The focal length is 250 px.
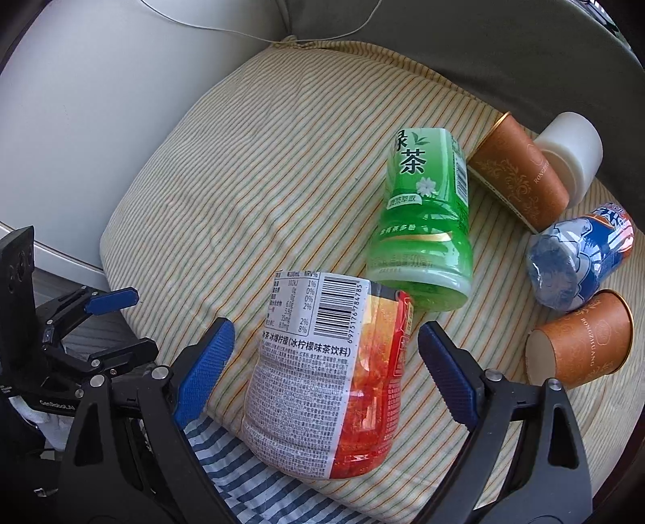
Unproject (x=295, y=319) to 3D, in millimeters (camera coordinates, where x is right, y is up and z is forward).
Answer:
(-12, -27, 101)

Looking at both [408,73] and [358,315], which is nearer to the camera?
[358,315]

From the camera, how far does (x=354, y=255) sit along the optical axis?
186 mm

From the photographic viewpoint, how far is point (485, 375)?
6.6 cm

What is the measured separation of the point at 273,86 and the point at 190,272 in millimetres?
264

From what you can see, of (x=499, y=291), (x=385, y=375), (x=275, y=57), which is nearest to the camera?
(x=385, y=375)

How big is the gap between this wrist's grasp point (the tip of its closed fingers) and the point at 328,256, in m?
0.070

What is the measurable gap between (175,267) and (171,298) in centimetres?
3.0

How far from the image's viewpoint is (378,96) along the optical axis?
0.238 m

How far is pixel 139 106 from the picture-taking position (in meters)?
0.251

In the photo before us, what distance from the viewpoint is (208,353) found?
0.085m

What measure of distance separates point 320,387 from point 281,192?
0.572 ft

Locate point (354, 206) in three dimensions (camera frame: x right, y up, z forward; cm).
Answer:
(2.4, 4.0, 20.0)

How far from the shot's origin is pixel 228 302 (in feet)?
0.628

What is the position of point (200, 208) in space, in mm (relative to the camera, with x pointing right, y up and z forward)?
(-128, 48, 229)

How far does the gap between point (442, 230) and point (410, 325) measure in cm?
5.1

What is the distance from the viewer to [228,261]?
0.670 feet

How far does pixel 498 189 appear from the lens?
14.8 cm

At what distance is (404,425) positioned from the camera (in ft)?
0.452

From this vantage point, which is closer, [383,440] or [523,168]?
[383,440]

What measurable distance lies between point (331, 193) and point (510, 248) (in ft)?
0.531

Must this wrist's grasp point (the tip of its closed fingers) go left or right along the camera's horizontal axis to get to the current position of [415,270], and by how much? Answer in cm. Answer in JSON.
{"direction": "right", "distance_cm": 4.2}

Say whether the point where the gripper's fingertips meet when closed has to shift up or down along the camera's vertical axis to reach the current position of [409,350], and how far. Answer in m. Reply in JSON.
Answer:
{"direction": "down", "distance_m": 0.029}

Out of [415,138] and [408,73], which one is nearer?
[415,138]

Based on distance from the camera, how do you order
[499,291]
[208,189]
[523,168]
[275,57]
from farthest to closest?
[275,57]
[208,189]
[499,291]
[523,168]

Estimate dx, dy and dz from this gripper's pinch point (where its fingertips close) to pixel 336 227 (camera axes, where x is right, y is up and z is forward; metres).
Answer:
(0.008, 0.059, 0.067)

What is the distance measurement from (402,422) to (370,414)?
0.276 feet
